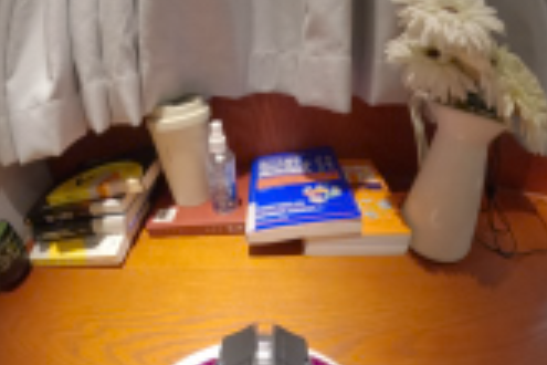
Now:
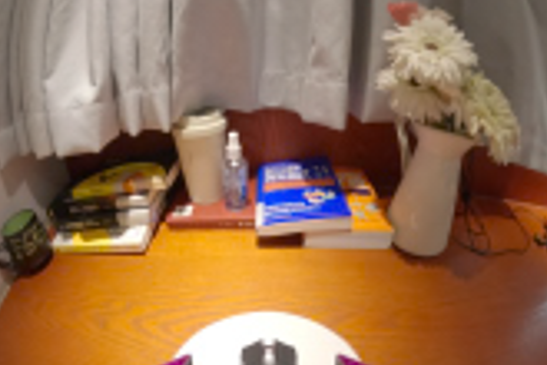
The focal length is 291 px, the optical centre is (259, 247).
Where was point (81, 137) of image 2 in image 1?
[40, 140]
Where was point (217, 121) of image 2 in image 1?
[197, 109]
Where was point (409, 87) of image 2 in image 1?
[427, 59]
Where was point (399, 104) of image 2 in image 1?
[416, 79]
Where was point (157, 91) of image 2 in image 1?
[122, 79]
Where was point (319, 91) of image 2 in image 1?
[317, 67]
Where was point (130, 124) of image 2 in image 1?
[95, 120]
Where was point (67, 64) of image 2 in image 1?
[27, 61]
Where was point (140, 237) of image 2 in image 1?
[117, 247]
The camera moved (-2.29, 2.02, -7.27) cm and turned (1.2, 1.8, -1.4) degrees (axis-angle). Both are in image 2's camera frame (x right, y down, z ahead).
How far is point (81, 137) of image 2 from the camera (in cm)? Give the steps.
Same point in image 1: (40, 140)
Lens distortion: too large to triangulate
Estimated depth ≈ 31.7 cm
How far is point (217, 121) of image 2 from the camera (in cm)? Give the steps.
Same point in image 1: (197, 109)
Lens distortion: too large to triangulate
Estimated depth ≈ 42.7 cm
